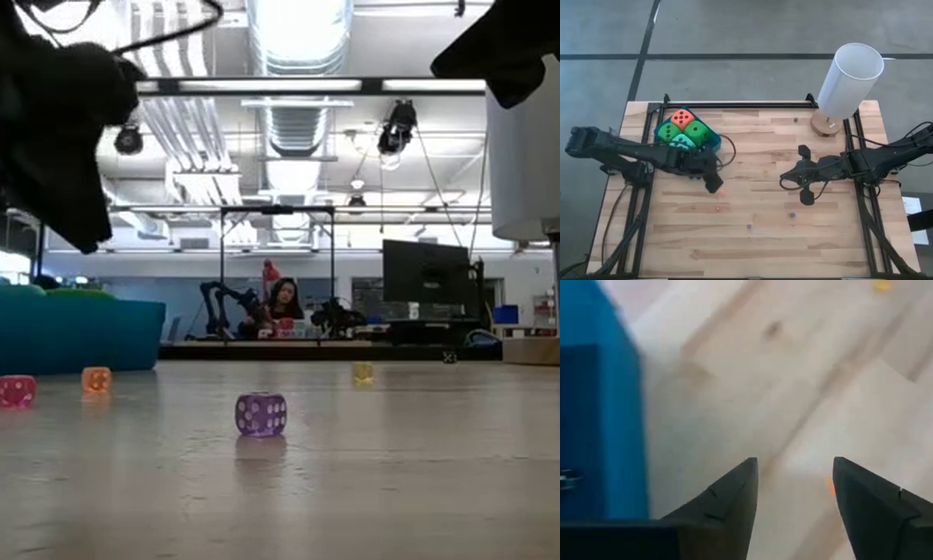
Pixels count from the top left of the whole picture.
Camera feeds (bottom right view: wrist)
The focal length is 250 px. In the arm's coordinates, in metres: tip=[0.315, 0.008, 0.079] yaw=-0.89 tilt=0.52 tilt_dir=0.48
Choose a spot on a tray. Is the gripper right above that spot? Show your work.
Tray: at (621, 428)
Spot straight below the gripper: (775, 464)
Offset right in the image: about -0.100 m
Offset up in the image: about 0.023 m
Image right, in the arm's axes = (cos(yaw), sin(yaw)) = (cos(-0.89), sin(-0.89)) = (0.629, -0.777)
Image up, in the arm's axes = (-sin(yaw), cos(yaw)) = (0.777, 0.629)
Move = offset right * image right + offset up * image up = -0.100 * (0.629, -0.777) + 0.023 * (0.777, 0.629) = (-0.045, 0.092) m
New position = tip + move = (0.315, 0.008) + (-0.045, 0.092) = (0.270, 0.100) m
Length of the move = sqrt((-0.045)^2 + 0.092^2) = 0.102 m
Lined up (within 0.02 m)? 0.102 >= 0.02, so no
